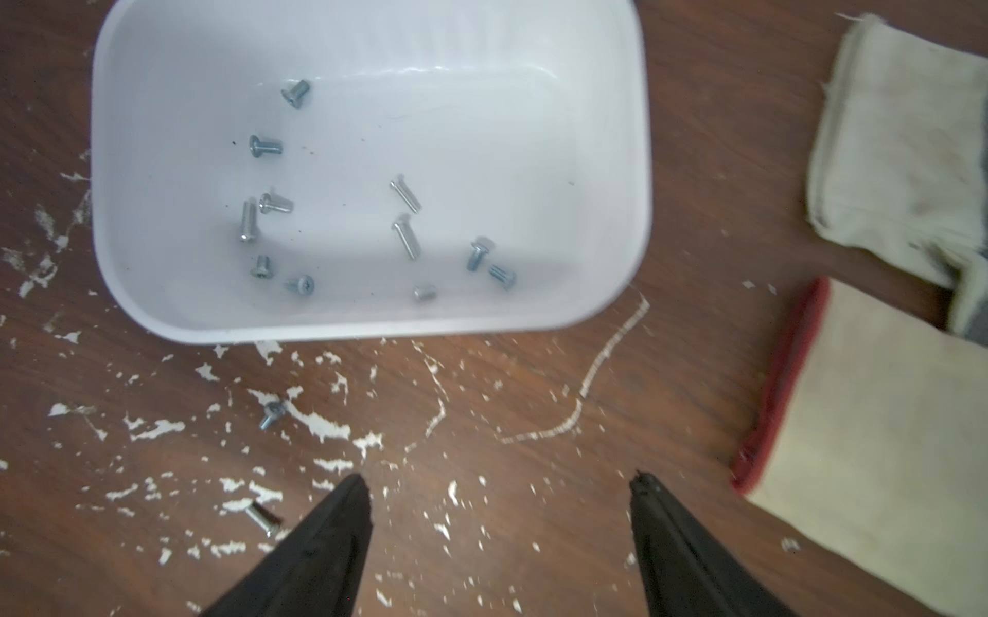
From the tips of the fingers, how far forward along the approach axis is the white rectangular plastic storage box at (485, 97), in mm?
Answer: About 177 mm
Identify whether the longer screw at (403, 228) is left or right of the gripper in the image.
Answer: Left
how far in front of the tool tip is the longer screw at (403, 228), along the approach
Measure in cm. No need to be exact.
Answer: About 14 cm
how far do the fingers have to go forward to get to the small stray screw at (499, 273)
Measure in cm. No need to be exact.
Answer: About 13 cm
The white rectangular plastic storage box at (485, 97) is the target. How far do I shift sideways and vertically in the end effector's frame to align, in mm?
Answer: 9 mm left; 97 mm up
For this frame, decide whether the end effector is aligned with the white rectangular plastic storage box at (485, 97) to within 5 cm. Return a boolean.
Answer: False
